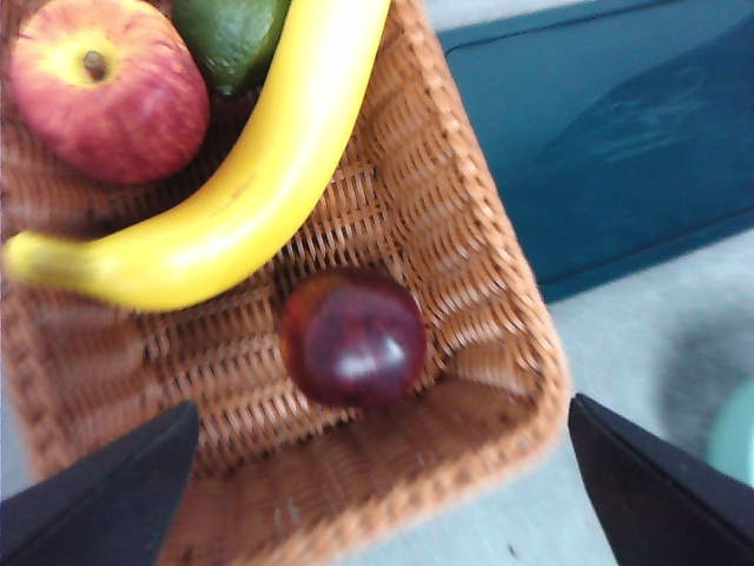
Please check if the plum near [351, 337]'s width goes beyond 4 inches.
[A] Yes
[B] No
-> B
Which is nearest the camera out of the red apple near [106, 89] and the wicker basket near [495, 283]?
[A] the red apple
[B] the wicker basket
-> A
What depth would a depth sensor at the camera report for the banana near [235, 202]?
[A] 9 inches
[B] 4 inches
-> A
